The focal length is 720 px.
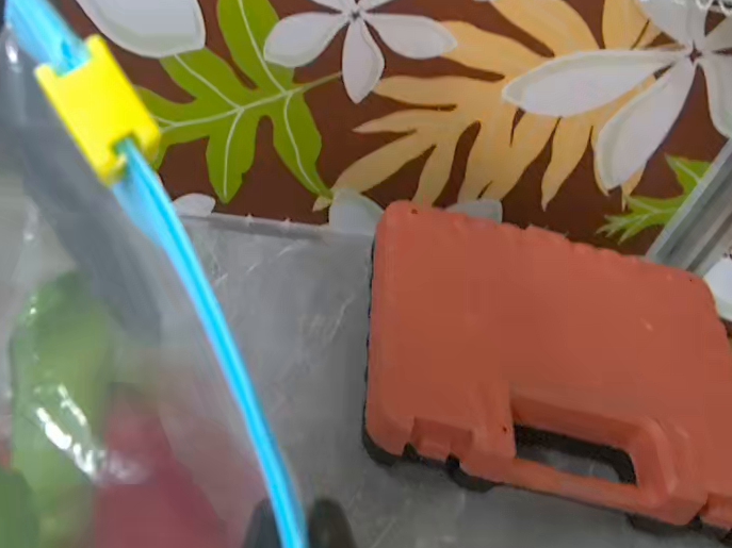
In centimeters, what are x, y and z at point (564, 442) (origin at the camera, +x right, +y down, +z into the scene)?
(12.8, 9.8, 52.2)

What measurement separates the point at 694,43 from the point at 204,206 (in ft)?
1.389

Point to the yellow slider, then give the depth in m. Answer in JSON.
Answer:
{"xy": [98, 110], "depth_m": 0.089}

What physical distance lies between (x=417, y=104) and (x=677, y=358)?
255 mm

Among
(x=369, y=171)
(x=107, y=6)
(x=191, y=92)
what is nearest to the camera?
(x=107, y=6)

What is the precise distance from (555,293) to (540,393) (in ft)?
0.290

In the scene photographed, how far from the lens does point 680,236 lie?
28.34 inches

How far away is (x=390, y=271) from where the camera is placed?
53.4 cm

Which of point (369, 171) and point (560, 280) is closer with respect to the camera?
point (560, 280)

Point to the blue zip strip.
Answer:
[224,360]

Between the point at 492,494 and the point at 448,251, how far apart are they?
0.512 ft

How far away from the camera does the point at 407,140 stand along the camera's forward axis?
60.7 centimetres

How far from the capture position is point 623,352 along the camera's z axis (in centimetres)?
54.4

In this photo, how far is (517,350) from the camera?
519mm

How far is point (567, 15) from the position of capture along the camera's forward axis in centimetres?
53.0

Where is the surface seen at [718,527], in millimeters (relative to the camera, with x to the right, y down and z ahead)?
(220, 143, 518)

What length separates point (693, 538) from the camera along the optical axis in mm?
542

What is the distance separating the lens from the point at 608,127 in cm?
62.1
